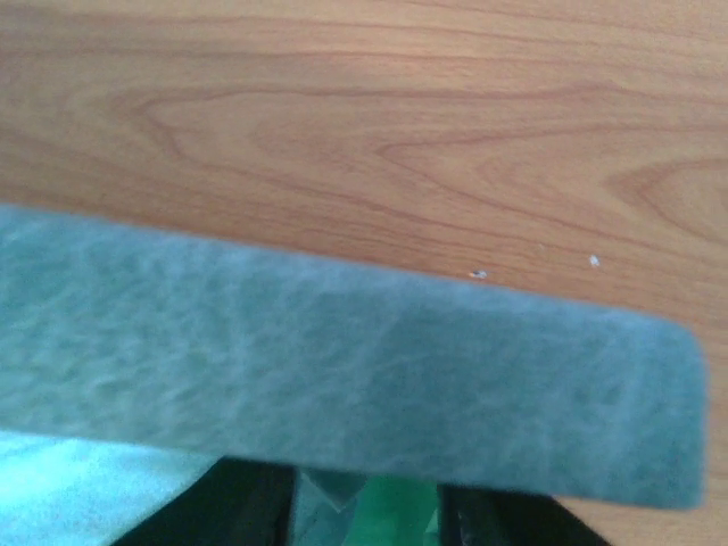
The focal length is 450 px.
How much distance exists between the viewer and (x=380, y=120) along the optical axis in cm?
12.8

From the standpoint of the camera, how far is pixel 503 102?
0.437ft

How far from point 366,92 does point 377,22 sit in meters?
0.02

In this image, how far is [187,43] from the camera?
0.409 ft

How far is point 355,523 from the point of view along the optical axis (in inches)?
4.04

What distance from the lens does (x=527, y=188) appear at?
0.424ft

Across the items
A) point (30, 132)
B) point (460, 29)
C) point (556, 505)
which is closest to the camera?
point (556, 505)

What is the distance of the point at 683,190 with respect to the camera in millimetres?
135

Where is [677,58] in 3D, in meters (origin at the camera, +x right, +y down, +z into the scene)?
(0.103, -0.069, 0.144)

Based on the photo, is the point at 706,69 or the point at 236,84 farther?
the point at 706,69

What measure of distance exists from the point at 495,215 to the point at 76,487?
12.4cm

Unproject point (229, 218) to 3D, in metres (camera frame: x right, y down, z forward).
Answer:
(-0.035, -0.014, 0.117)

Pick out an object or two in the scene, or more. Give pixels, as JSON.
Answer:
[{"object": "case lid", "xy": [342, 375]}]

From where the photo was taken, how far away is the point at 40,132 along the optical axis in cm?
11.5

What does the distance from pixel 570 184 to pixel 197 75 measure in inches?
4.40

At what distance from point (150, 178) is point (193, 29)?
46mm

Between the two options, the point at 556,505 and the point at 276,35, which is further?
the point at 276,35

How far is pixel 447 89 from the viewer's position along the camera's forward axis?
0.13 metres
